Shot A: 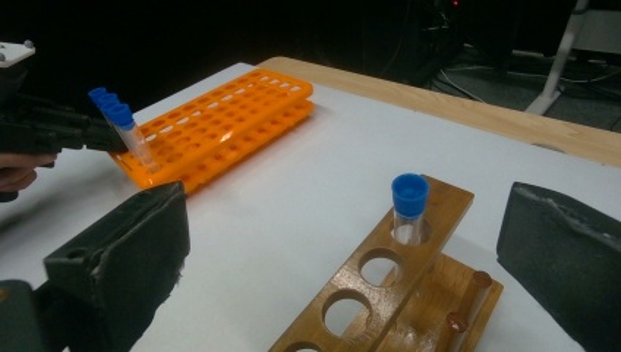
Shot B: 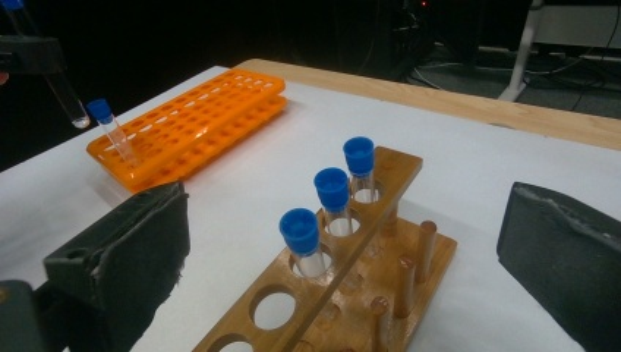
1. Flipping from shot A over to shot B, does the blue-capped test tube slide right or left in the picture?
left
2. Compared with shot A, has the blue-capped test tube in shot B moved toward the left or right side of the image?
left
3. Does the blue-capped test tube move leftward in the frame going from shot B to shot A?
no
